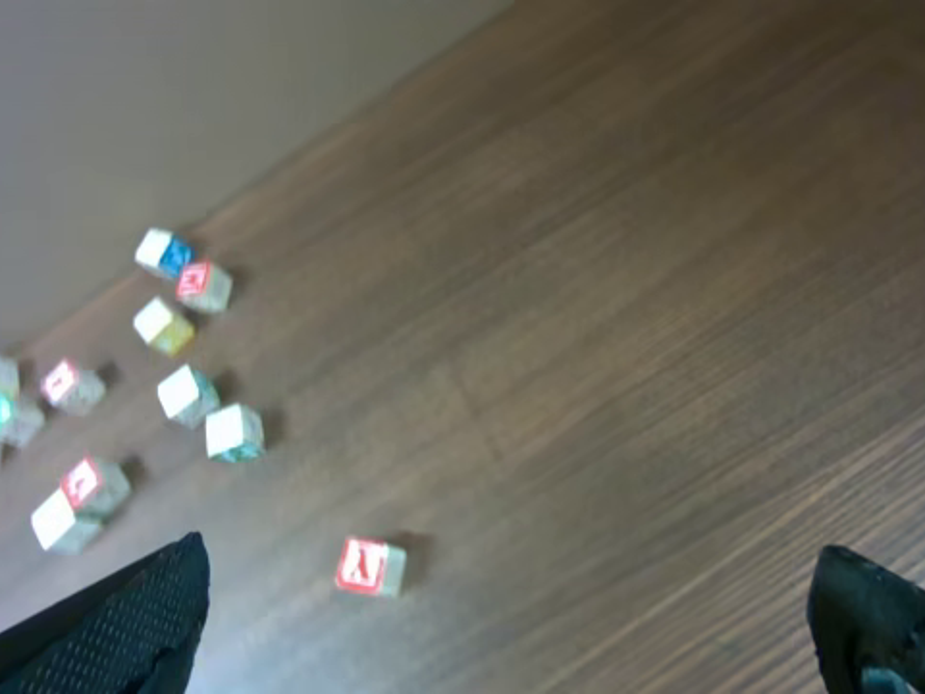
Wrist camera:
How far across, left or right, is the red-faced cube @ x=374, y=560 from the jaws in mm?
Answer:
Left by 85mm.
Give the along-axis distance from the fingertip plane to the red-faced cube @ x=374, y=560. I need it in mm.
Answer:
225mm.
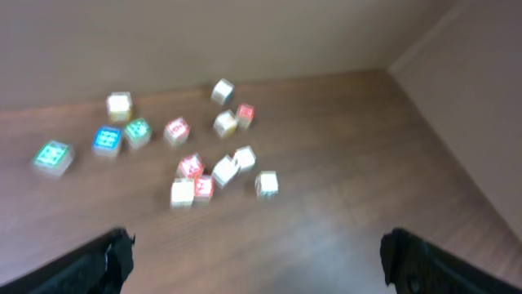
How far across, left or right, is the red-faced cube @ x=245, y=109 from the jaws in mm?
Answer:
Left by 32mm.
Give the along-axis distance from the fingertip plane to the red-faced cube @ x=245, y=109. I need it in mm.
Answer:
429mm.
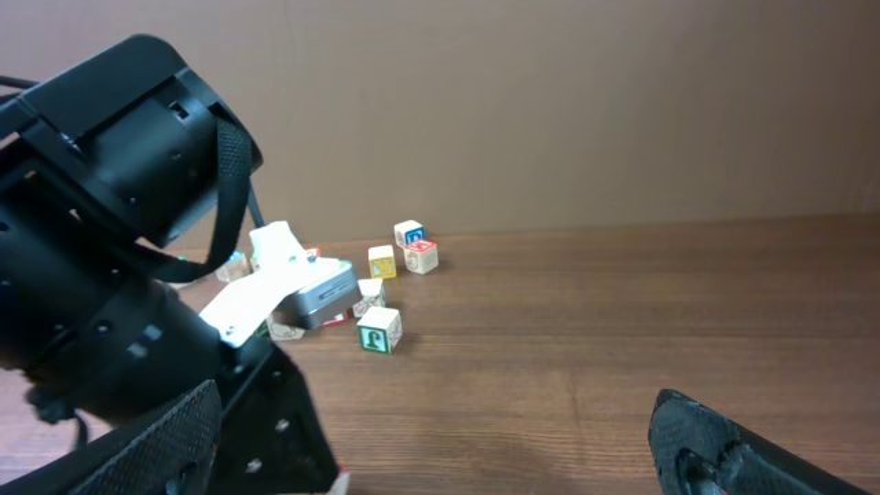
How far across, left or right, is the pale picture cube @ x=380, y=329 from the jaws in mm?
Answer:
Left by 52mm.
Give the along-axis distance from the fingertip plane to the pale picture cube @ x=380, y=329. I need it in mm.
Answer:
260mm.
